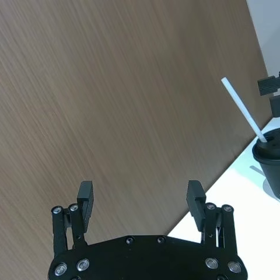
- Work out whether point <200, 10> or point <201, 227> is the more distant one.
Options: point <201, 227> | point <200, 10>
- point <200, 10>
- From the viewpoint of this shot, is point <53, 81> under 0.5 m away?
Options: No | Yes
- Yes
- Which is closer to where the photo was taken from, point <142, 161> or point <208, 144>?
Options: point <208, 144> | point <142, 161>
- point <142, 161>
- Distance of point <241, 185> from the lens?
Options: 0.448 m | 0.712 m
- 0.448 m
- Could you estimate how far point <258, 91> is from the camera?
Options: 0.621 m | 0.381 m
- 0.621 m
